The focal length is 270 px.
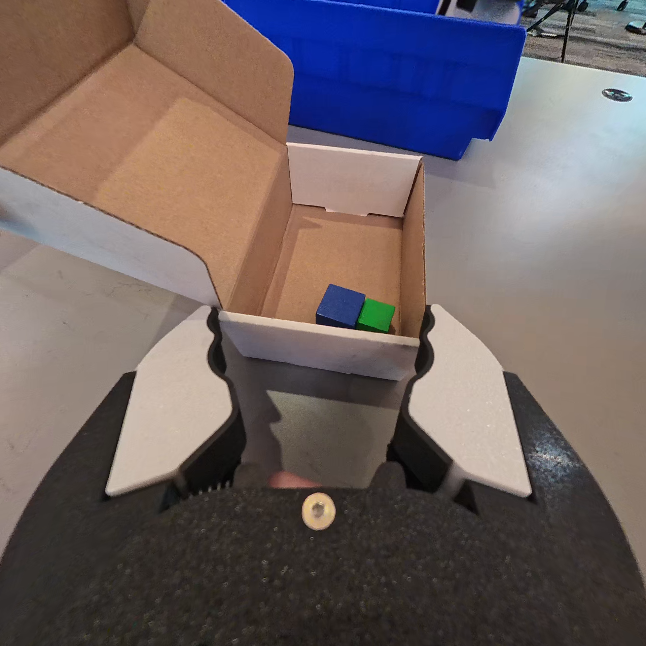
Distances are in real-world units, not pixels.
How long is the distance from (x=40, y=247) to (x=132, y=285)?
0.097m

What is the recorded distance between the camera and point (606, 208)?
25.3 centimetres

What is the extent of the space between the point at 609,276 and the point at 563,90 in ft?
1.081

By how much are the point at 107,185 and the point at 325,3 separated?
0.768 ft

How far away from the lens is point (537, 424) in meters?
0.068

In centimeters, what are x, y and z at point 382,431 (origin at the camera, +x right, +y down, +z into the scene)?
(3.5, 6.4, 15.9)

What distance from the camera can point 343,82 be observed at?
261 millimetres

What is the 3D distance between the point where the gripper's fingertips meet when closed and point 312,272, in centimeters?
7.6

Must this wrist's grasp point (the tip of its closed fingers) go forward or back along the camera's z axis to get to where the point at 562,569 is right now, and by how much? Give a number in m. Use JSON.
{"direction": "back", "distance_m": 0.098}

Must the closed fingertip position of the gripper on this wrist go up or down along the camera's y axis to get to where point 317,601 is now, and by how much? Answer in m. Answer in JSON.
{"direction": "down", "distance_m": 0.050}

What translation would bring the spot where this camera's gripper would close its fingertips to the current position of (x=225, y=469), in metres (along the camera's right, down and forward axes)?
(-0.025, 0.048, -0.071)

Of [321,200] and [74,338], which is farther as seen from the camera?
[321,200]

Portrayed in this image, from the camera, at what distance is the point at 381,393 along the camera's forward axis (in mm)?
170

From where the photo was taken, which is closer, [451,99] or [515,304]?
[515,304]

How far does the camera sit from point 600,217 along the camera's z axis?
0.810 ft

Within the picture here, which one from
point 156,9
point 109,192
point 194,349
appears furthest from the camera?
point 156,9

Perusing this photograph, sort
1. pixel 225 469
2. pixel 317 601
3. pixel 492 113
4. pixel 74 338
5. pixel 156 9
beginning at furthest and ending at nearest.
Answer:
pixel 492 113
pixel 74 338
pixel 156 9
pixel 225 469
pixel 317 601

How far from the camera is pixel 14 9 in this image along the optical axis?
10.5 centimetres

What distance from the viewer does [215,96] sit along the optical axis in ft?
0.576

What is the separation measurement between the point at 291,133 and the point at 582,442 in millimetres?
376

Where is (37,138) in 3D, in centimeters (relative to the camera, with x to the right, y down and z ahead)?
(-12.4, -8.0, 11.8)

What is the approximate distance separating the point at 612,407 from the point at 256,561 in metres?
0.225

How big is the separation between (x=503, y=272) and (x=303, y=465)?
0.206 m

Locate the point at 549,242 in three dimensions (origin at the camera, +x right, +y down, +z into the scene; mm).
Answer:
(194, -69, 232)

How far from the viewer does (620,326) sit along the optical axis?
0.633ft

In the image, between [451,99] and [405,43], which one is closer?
[405,43]

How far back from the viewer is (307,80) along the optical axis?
0.886 feet
